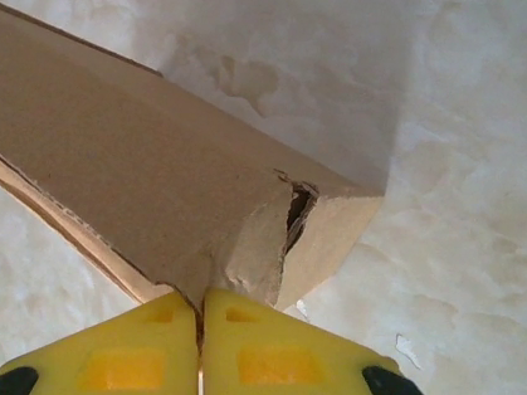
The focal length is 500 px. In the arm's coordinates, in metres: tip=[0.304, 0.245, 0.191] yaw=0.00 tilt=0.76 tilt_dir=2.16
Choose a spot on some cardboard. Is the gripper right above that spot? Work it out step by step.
Cardboard: pixel (170, 193)
Spot straight below the gripper: (363, 249)
Gap right in the image: about -0.004 m
Gap up in the image: about 0.023 m
Image right, in the arm's axes = (cos(yaw), sin(yaw)) = (cos(0.00), sin(0.00)) = (1.000, 0.000)
Image up, in the arm's axes = (-sin(yaw), cos(yaw)) = (0.000, 1.000)
Move = gap right * image right + gap up * image up = -0.004 * (1.000, 0.000) + 0.023 * (0.000, 1.000) = (-0.004, 0.023) m
New position = tip + move = (0.304, 0.245) + (-0.004, 0.023) = (0.300, 0.268) m
Length of the move = sqrt((-0.004)^2 + 0.023^2) = 0.023 m
Lined up (within 0.02 m)? 0.023 >= 0.02, so no
